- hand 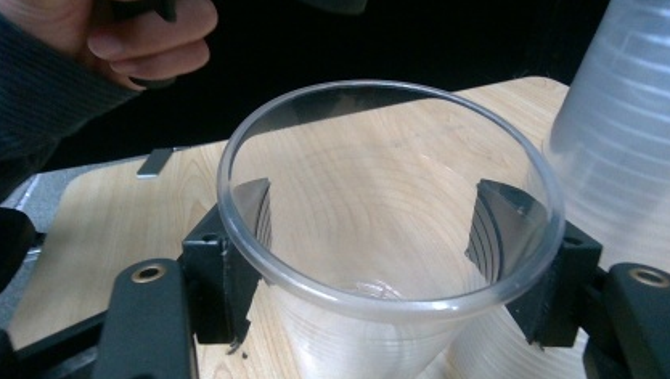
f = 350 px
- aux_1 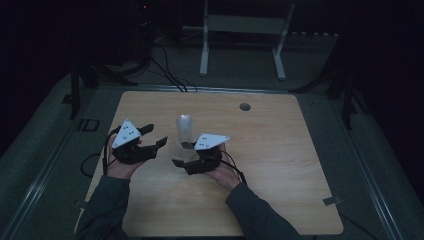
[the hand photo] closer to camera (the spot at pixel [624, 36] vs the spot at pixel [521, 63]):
The spot at pixel [624, 36].
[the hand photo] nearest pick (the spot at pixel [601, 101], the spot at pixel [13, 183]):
The spot at pixel [601, 101].
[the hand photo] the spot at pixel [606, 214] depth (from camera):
97 millimeters.
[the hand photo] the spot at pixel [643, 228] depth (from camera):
94 millimeters.
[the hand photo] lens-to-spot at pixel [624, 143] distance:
88 millimeters.
